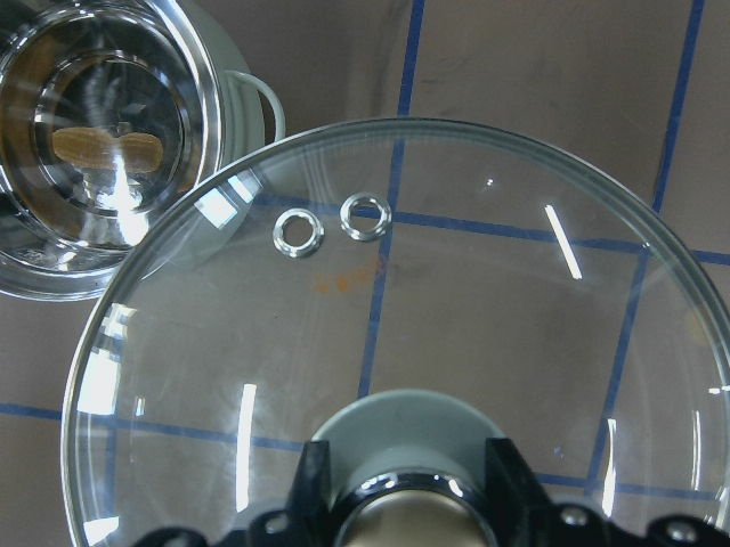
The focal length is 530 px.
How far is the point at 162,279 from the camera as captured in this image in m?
0.20

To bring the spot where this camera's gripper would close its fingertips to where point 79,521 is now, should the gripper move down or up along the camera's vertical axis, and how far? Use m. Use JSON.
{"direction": "down", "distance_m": 0.030}

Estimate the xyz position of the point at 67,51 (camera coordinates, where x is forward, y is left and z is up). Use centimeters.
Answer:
(41.4, 24.0, 17.3)

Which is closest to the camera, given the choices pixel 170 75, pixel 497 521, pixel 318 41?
pixel 497 521

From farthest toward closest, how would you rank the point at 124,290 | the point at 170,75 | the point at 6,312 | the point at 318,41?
the point at 6,312, the point at 318,41, the point at 170,75, the point at 124,290

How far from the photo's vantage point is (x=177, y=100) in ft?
1.37

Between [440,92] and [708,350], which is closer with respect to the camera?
[708,350]

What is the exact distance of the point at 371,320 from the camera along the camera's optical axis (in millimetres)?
400

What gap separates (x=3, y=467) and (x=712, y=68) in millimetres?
765

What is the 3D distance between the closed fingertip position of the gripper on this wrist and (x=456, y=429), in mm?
22

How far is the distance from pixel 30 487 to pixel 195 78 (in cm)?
46.0

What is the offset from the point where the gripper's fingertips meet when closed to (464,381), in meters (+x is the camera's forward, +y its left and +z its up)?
(0.298, -0.070, -0.037)

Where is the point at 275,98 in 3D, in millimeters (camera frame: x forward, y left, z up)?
(344, 63, 112)

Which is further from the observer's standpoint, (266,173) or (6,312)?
(6,312)

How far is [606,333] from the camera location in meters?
0.45

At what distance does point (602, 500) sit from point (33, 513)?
0.56m

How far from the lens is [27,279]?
0.37 meters

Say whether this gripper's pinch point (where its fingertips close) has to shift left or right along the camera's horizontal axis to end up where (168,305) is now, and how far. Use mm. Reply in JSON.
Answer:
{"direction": "left", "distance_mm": 91}

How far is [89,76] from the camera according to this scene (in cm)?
42.2

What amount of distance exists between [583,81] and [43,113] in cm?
44.9

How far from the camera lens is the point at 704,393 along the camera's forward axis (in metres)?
0.20

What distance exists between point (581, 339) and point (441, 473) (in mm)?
370

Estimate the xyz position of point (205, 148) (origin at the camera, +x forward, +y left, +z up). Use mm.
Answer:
(347, 109, 80)

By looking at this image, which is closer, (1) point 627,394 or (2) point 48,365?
(1) point 627,394

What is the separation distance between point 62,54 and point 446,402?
426 millimetres

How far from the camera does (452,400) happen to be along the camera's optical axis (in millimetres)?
164

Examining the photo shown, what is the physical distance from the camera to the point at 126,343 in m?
0.20
